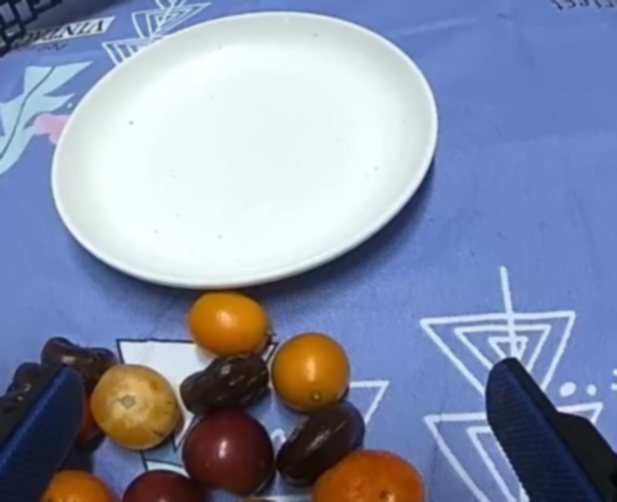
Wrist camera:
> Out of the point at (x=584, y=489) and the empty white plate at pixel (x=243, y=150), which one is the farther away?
the empty white plate at pixel (x=243, y=150)
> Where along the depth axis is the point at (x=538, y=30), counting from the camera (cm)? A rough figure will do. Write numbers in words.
thirty-eight centimetres
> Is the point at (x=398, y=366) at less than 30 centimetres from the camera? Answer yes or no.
yes
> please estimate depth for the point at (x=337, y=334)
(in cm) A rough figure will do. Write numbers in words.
twenty-six centimetres
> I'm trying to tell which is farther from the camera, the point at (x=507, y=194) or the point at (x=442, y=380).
the point at (x=507, y=194)
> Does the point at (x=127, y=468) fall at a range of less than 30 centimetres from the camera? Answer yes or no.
yes
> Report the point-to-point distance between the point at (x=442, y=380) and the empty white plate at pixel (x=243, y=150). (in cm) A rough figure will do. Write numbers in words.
twenty centimetres
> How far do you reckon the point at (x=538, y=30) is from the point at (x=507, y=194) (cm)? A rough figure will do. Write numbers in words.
twenty centimetres
